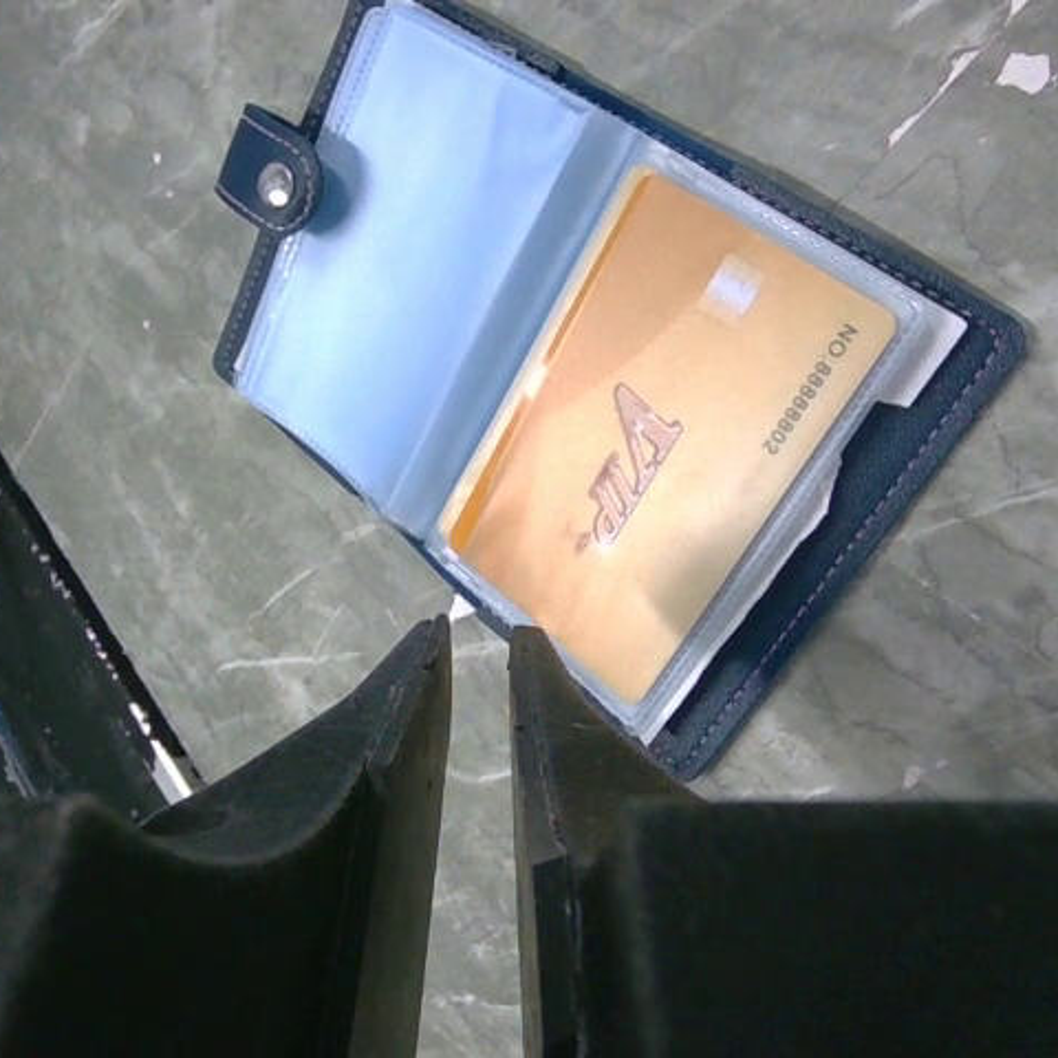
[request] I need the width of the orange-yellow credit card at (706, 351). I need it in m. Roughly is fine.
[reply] 0.06 metres
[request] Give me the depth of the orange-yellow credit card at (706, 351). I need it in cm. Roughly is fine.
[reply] 17 centimetres
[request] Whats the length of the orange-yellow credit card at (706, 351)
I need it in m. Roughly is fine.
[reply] 0.08 metres
